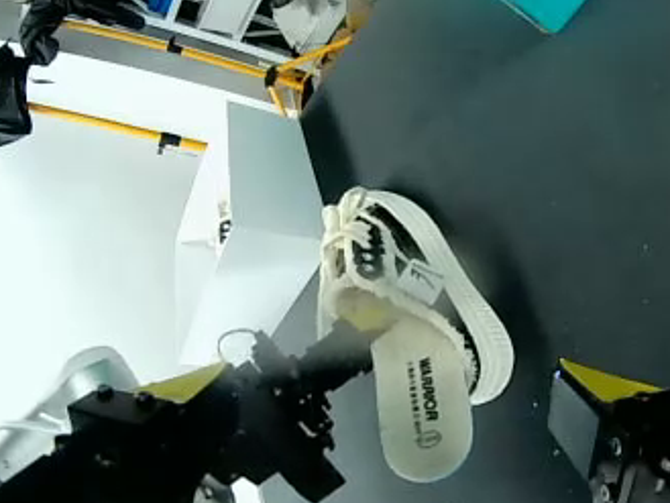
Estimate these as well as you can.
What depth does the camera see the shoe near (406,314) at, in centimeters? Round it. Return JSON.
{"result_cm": 32}
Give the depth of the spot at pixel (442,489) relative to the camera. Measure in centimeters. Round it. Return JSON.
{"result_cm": 34}
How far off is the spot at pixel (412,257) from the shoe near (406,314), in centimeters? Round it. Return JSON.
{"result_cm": 5}
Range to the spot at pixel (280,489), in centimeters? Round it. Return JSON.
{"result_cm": 64}
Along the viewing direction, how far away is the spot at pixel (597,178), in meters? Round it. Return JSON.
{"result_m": 0.25}
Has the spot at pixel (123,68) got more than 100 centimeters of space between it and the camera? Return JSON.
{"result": true}
